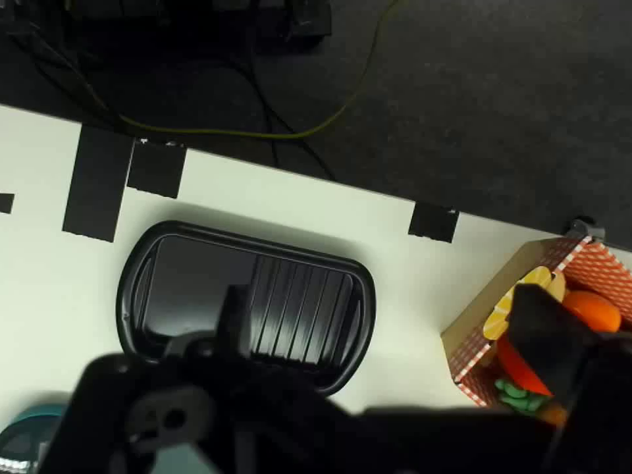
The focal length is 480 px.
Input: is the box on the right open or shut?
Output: Open
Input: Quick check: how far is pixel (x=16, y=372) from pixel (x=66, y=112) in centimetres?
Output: 83.6cm
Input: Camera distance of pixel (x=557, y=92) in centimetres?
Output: 128.2cm
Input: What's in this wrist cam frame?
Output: A white table with a black ridged tray, strips of black tape and a box of colourful items, seen past a dark gripper, with a dark floor and cables beyond.
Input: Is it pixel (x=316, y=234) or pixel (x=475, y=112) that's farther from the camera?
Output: pixel (x=475, y=112)
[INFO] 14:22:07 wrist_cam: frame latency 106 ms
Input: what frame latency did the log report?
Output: 106 ms
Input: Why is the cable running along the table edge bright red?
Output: It isn't red, it's yellow-green.
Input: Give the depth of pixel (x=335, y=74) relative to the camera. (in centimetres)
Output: 119.0cm
